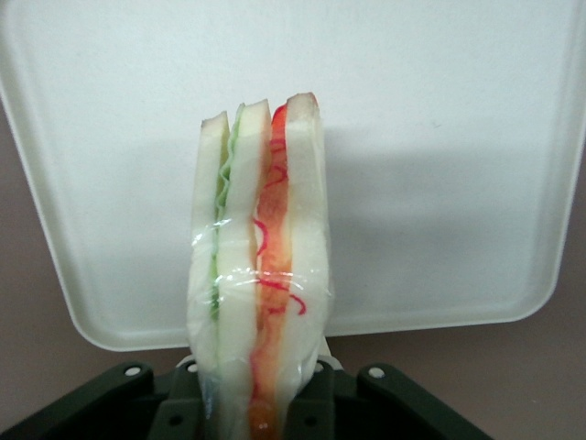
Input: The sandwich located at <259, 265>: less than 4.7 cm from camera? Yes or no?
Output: no
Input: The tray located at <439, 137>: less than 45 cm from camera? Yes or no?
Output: yes
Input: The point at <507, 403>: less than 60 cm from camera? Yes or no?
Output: yes
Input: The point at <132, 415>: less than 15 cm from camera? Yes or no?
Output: yes
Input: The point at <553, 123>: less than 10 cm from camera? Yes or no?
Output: no
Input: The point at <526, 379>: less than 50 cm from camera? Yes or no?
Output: yes
